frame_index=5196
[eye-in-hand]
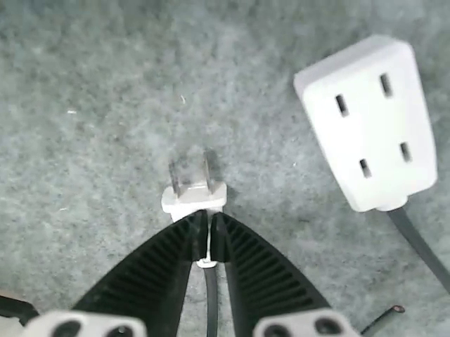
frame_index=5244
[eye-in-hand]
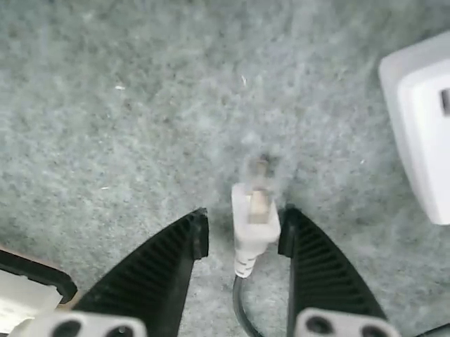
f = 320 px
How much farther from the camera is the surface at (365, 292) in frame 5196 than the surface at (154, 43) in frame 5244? 5cm.
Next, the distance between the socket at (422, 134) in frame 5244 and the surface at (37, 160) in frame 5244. Approx. 13cm.
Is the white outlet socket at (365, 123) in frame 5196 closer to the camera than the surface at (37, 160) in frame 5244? Yes.
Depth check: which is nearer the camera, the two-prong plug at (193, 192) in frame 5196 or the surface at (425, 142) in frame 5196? The surface at (425, 142) in frame 5196.
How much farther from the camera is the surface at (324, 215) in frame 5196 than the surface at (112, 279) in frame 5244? 3cm.
